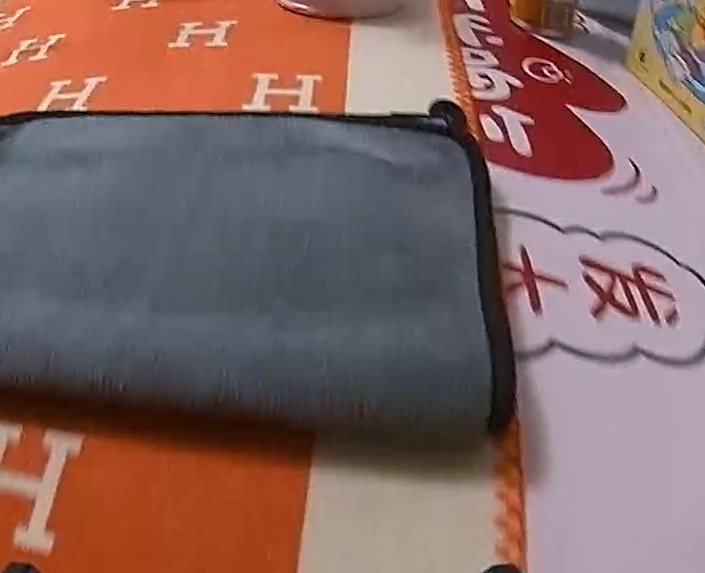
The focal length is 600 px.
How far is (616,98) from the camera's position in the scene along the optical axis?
0.39 metres

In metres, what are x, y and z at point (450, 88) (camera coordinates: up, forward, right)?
(0.128, 0.366, 0.065)

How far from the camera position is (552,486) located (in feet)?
0.65

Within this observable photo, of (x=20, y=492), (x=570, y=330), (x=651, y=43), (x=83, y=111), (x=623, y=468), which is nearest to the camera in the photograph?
(x=20, y=492)

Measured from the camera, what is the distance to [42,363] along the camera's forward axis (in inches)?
7.72

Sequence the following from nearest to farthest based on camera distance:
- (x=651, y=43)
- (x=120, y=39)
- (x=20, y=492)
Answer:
(x=20, y=492) < (x=651, y=43) < (x=120, y=39)

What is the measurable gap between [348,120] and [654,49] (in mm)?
260

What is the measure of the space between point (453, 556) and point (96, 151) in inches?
10.50

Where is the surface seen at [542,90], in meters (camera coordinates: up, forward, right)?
(0.137, 0.380, 0.132)

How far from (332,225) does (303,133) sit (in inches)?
3.07

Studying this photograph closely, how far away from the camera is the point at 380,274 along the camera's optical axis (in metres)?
0.23

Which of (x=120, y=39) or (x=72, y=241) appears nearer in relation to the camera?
(x=72, y=241)

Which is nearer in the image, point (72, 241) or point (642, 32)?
point (72, 241)

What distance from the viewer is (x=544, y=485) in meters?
0.20

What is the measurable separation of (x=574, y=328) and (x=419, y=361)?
0.09 metres

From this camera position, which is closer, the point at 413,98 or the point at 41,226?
the point at 41,226

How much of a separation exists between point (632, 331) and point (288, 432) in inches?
6.32

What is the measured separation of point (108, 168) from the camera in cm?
28.7

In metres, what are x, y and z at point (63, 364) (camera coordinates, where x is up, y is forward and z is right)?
(-0.026, 0.196, -0.104)

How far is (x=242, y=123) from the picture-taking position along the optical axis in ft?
1.03

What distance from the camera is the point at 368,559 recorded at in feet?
0.58

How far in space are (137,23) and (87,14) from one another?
0.07m

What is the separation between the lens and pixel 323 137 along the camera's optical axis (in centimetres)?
30.4
